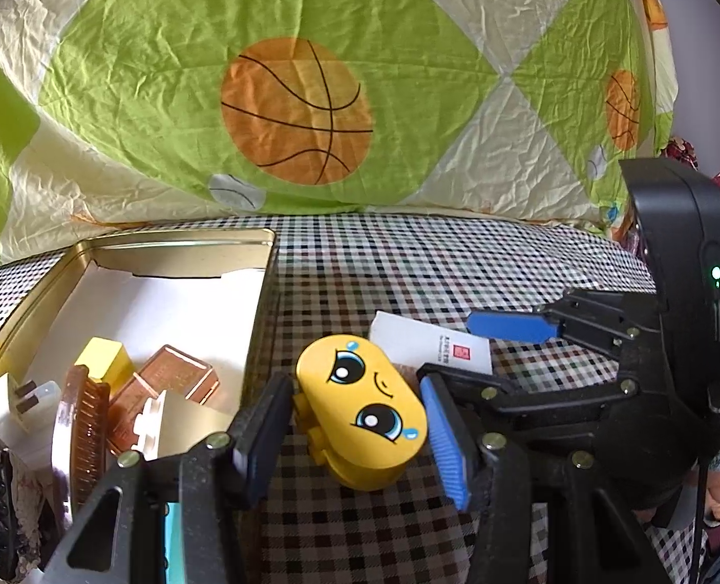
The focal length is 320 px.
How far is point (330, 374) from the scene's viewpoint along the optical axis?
11.7 cm

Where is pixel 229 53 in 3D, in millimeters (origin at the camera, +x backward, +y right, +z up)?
(-207, -118, 221)

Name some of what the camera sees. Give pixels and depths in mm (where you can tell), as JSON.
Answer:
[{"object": "white plug", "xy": [10, 402]}, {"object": "brown comb", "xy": [84, 427]}, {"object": "yellow block", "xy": [103, 361], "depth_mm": 130}, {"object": "copper-coloured case", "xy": [169, 381], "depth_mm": 138}, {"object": "open gold tin", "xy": [169, 244], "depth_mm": 217}]

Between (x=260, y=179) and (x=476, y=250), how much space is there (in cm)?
24.8

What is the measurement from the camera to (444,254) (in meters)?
0.320

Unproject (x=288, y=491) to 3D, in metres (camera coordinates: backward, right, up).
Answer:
(-0.122, -0.033, -0.093)

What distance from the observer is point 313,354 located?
0.124 metres

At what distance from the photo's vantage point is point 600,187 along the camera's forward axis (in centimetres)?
41.6

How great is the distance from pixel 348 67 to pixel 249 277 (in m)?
0.223

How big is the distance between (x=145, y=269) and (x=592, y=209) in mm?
654

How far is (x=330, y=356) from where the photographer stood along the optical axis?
123mm

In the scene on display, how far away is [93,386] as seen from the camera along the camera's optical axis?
10.5 centimetres

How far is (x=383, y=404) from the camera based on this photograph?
108mm

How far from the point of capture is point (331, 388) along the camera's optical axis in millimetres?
112

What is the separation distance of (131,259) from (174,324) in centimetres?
8.7

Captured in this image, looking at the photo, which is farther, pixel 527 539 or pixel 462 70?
pixel 462 70

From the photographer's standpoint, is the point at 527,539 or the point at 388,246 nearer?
the point at 527,539

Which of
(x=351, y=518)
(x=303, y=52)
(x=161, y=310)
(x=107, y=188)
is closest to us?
(x=351, y=518)
